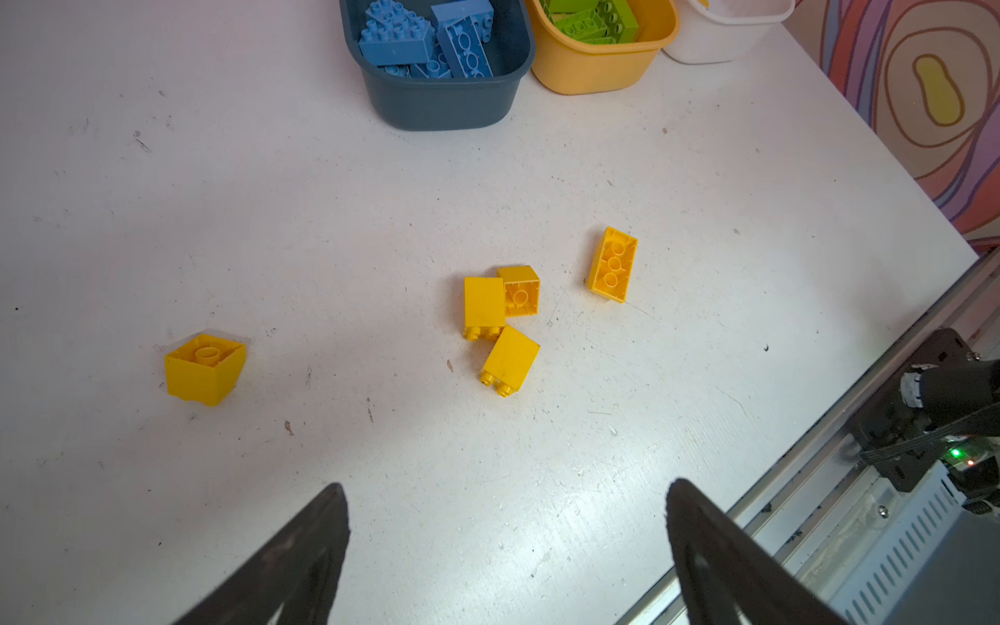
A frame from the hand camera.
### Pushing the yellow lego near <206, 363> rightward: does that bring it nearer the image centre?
yes

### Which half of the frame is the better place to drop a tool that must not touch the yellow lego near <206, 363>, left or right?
right

